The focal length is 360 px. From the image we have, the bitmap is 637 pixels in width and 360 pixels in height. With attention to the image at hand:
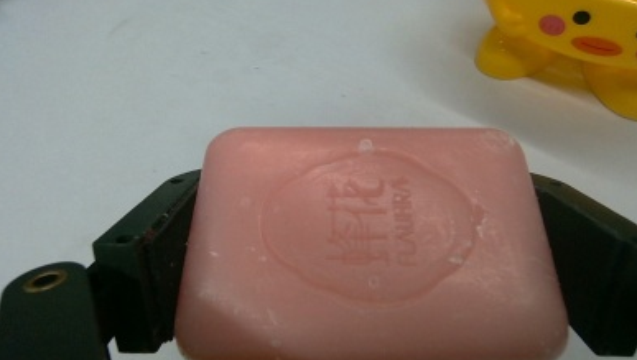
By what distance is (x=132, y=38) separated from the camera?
22.4 centimetres

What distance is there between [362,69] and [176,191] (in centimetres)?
13.8

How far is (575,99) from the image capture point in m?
0.17

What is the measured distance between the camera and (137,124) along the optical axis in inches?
7.40

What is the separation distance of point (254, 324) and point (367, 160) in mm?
39

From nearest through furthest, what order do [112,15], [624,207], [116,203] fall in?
1. [624,207]
2. [116,203]
3. [112,15]

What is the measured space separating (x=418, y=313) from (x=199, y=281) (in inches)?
1.60

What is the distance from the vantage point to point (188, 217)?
0.08m

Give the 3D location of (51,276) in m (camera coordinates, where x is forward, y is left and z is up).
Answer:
(0.063, 0.046, -0.017)

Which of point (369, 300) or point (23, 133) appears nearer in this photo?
point (369, 300)

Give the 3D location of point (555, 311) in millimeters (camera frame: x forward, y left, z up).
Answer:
(64, -43, -24)

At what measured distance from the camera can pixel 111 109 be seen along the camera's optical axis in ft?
0.64

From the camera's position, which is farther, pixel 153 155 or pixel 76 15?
pixel 76 15

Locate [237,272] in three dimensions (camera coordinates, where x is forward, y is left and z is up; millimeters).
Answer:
(68, 15, -17)

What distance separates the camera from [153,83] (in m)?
0.20

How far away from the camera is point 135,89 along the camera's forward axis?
0.20 m

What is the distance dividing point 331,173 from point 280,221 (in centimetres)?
1.5

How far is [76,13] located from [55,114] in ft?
0.30

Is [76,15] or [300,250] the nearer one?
[300,250]

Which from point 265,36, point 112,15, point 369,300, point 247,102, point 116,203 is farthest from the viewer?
point 112,15

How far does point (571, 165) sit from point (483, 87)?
2.16 inches

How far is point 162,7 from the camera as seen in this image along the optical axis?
238mm

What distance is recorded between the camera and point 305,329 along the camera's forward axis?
63 millimetres
